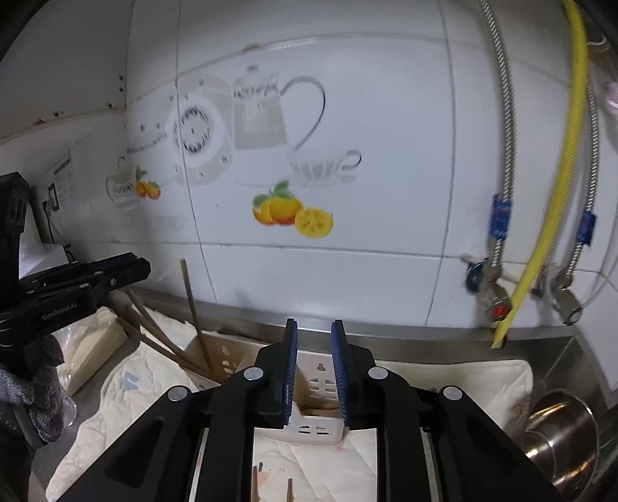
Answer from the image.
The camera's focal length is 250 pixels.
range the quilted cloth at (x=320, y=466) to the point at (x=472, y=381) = 25.3 cm
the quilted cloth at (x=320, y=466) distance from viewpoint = 23.1 cm
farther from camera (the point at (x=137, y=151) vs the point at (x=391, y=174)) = the point at (x=137, y=151)
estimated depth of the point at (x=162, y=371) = 36.9 cm
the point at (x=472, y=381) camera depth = 27.7 cm
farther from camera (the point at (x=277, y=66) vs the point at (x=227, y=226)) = the point at (x=227, y=226)
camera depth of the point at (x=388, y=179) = 24.6 cm
